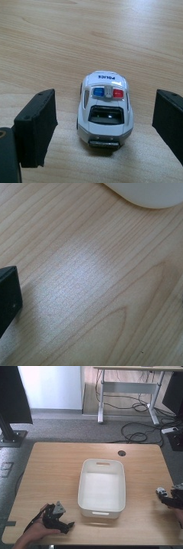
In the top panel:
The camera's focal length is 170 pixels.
Measure the width of the white toy police car seen at 104,109 from the image. Answer in a sentence.

It measures about 38 mm.

Where along the depth axis is the white toy police car seen at 104,109, counting from the camera? Tell me briefly.

About 113 mm from the camera.

